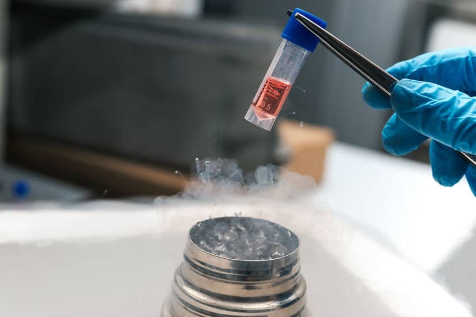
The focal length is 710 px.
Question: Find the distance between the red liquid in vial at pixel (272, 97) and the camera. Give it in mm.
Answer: 282

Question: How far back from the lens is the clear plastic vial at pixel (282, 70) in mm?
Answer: 289

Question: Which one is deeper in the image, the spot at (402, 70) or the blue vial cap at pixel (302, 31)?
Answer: spot at (402, 70)

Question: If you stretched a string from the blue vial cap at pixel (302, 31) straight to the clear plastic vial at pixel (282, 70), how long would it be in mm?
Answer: 24

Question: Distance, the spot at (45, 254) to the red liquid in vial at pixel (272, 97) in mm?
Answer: 118

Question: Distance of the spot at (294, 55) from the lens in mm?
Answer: 285

